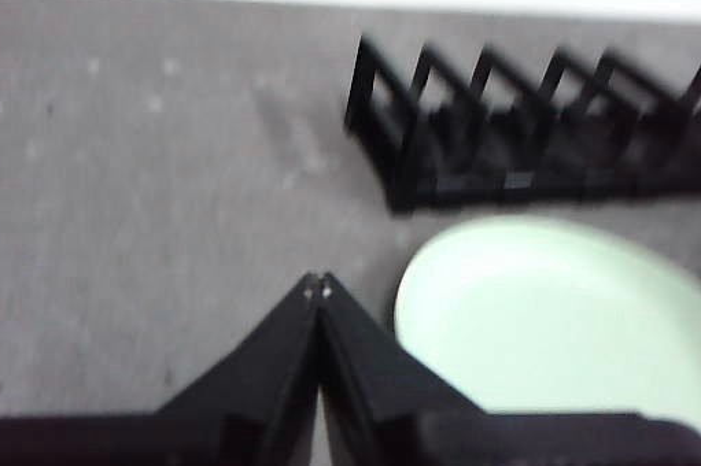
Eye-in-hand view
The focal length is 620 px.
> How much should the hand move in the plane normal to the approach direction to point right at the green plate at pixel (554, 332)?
5.1 in right; 5.4 in down
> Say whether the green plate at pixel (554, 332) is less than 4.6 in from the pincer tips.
no
